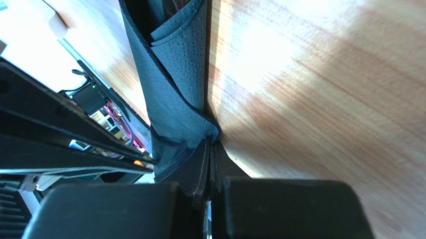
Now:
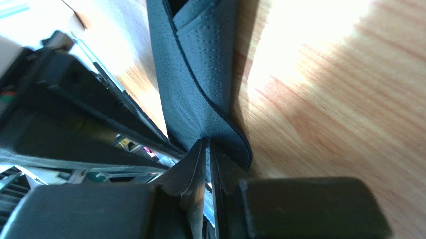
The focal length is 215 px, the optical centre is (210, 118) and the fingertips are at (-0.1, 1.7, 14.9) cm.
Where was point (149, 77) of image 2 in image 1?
[134, 76]
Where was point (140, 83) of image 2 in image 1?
[126, 82]
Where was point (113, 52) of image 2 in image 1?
[98, 51]
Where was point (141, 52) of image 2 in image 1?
[126, 54]
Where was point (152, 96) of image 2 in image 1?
[138, 94]
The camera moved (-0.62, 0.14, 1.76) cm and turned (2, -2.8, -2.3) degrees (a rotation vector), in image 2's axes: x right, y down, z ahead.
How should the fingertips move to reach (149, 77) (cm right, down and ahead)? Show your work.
Match in image 1: (134, 76)
Lens distortion: small
Without the rotation = (134, 76) rotated by (-2, 2.8, 2.3) degrees = (148, 82)
Shift in y = 82 - 77 = 5 px, too small to triangulate
Depth ≈ 19.9 cm
Right of the camera = (x - centre x) · depth / focal length = (149 - 210) · 19.9 / 215 = -5.6 cm
Down from the camera = (y - centre y) · depth / focal length = (77 - 118) · 19.9 / 215 = -3.8 cm
Offset = (right, down, depth) - fingertips = (-5.6, -3.8, 19.9) - (-0.1, 1.7, 14.9) = (-5.5, -5.5, 5.0) cm
Between the fingers? no
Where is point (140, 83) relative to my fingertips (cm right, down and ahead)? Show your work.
Match in image 1: (126, 82)
Lens distortion: small
Without the rotation = (126, 82) rotated by (-2, 2.8, 2.3) degrees = (140, 87)
Shift in y = 87 - 83 = 4 px, too small to triangulate
Depth ≈ 25.4 cm
Right of the camera = (x - centre x) · depth / focal length = (140 - 210) · 25.4 / 215 = -8.3 cm
Down from the camera = (y - centre y) · depth / focal length = (83 - 118) · 25.4 / 215 = -4.1 cm
Offset = (right, down, depth) - fingertips = (-8.3, -4.1, 25.4) - (-0.1, 1.7, 14.9) = (-8.2, -5.8, 10.5) cm
Between the fingers? no
